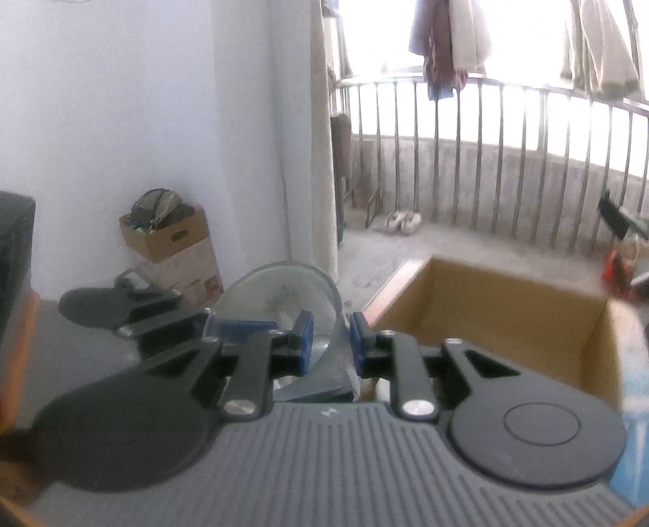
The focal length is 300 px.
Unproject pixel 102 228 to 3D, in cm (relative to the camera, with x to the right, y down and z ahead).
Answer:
(-113.7, -9.9, 120.2)

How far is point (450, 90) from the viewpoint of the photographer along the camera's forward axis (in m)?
1.320

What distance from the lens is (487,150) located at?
175.3 cm

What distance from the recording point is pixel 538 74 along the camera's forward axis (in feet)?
4.329

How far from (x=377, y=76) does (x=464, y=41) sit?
1.055 metres

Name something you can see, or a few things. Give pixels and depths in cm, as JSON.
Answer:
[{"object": "small cardboard box", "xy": [175, 251], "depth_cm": 116.7}, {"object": "open brown cardboard box", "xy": [506, 320], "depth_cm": 42.5}]

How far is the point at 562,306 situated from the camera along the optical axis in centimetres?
35.7

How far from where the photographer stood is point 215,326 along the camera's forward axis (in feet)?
0.415

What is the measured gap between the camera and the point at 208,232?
50.48 inches

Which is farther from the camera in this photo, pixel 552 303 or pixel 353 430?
pixel 552 303

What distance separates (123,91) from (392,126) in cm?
182.9

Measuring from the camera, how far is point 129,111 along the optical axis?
1141mm

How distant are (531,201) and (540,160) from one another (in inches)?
11.27

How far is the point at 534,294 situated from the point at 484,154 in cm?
171.8

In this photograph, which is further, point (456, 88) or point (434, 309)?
point (456, 88)

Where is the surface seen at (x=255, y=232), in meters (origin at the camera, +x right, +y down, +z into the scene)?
(-0.308, -0.065, 1.223)

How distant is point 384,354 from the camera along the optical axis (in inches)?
3.59
